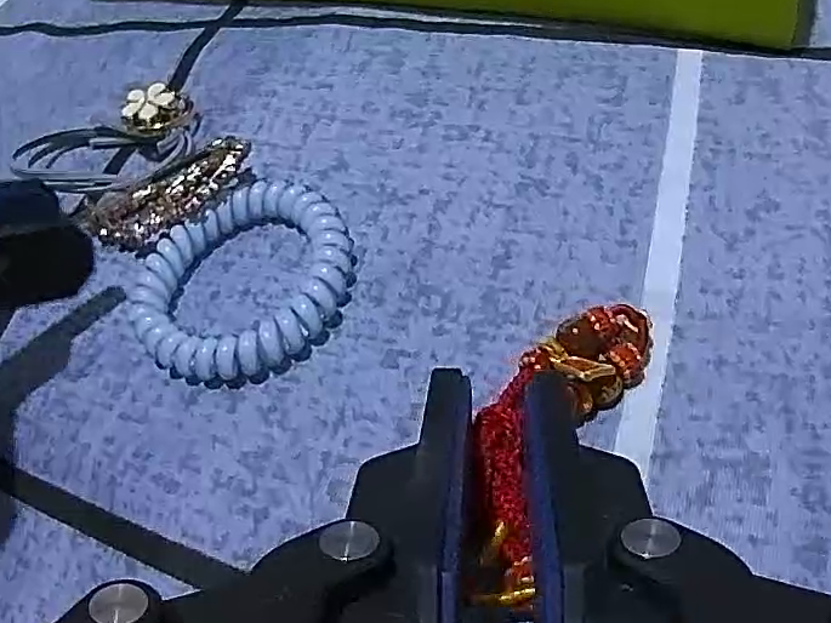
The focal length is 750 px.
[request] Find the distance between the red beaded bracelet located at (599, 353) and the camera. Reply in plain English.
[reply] As far as I can tell, the red beaded bracelet located at (599, 353) is 13.9 centimetres from the camera.
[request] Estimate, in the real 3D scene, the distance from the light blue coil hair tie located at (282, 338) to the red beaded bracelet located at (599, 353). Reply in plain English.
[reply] The light blue coil hair tie located at (282, 338) and the red beaded bracelet located at (599, 353) are 6.5 centimetres apart.
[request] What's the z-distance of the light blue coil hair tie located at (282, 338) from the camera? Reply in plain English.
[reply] The light blue coil hair tie located at (282, 338) sits 14.9 centimetres from the camera.
